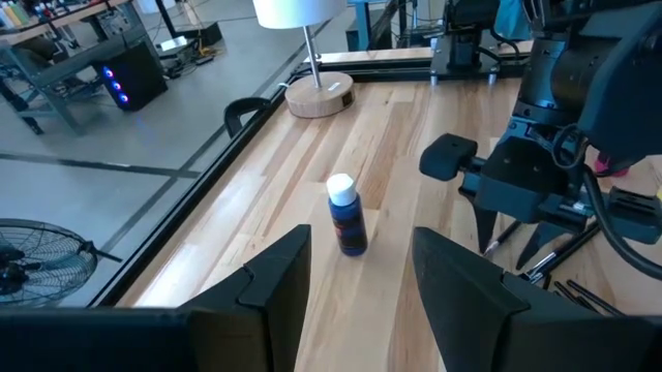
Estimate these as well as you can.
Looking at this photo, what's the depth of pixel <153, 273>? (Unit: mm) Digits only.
417

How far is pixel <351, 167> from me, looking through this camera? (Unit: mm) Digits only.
508

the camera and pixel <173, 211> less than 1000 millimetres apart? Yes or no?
yes

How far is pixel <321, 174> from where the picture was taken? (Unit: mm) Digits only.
510

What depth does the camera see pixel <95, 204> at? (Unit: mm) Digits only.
2155

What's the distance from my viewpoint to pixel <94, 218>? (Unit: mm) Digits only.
2028

